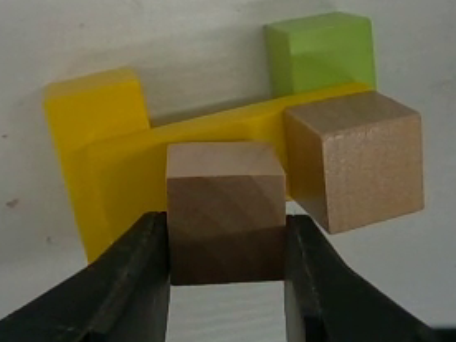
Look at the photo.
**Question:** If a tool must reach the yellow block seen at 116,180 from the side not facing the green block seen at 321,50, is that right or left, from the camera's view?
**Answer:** Left

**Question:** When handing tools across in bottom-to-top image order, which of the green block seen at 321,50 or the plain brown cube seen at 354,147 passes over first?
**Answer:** The plain brown cube

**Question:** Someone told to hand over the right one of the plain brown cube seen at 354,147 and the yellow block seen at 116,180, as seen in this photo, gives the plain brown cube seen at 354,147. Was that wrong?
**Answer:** No

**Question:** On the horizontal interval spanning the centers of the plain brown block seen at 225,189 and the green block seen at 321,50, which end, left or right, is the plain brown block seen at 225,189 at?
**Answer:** Left

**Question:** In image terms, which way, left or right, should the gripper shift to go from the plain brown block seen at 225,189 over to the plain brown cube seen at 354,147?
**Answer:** Right

